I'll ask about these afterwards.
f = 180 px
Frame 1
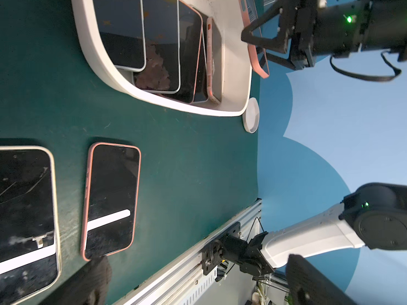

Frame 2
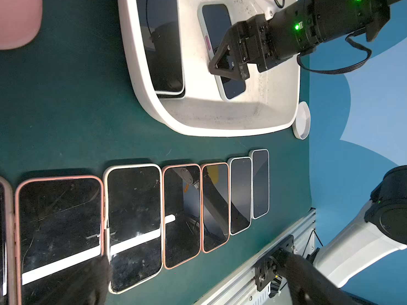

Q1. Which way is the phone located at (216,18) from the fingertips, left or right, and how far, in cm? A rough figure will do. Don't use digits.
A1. right: three centimetres

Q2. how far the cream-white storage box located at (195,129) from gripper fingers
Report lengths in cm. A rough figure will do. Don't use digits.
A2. fourteen centimetres

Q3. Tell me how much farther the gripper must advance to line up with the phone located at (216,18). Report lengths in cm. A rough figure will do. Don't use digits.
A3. thirty-two centimetres

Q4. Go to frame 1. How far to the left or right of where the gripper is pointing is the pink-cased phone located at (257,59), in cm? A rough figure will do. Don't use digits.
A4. right: nine centimetres

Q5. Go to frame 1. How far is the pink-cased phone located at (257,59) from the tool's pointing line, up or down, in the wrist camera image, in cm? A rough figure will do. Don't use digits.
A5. up: eight centimetres

